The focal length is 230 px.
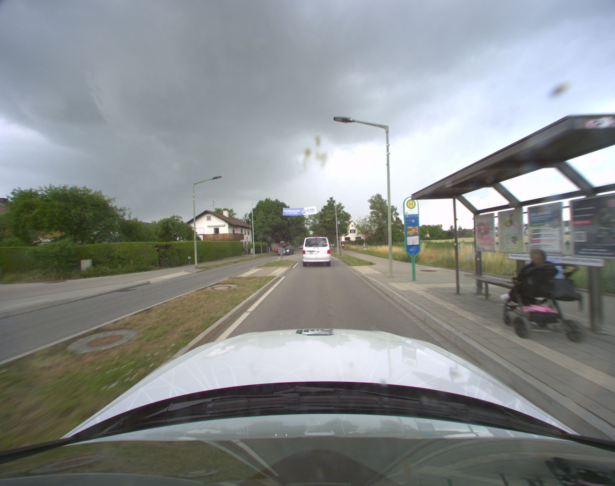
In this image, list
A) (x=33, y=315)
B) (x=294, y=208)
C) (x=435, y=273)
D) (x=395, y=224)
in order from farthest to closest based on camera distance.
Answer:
1. (x=395, y=224)
2. (x=294, y=208)
3. (x=435, y=273)
4. (x=33, y=315)

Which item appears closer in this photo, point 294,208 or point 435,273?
point 435,273

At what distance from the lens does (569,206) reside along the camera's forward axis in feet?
12.0

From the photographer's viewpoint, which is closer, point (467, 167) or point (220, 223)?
point (467, 167)

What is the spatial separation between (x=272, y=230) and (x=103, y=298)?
27.1 m

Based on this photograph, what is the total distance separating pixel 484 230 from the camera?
18.1ft

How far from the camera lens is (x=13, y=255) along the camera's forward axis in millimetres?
14425

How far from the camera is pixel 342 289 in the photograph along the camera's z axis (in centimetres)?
761

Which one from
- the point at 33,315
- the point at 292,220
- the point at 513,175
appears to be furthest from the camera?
the point at 292,220

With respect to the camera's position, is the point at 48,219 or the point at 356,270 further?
the point at 48,219

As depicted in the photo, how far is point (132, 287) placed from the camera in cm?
993

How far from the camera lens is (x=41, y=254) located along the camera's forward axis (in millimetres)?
13047

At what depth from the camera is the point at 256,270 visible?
1382 cm

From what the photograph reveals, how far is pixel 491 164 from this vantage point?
10.6ft

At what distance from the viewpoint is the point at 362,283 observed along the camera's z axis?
8.68 metres

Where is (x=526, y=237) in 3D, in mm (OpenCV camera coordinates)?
(4128, -79, 4419)

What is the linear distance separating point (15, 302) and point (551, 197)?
14.0m

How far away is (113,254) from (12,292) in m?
6.99

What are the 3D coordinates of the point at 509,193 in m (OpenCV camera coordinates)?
(4.04, -0.96, 4.69)

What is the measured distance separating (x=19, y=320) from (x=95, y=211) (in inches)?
611

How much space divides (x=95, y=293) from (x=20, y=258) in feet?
39.3

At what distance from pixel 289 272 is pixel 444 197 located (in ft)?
27.3

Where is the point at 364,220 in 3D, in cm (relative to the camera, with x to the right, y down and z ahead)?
(1816, -716, 7990)
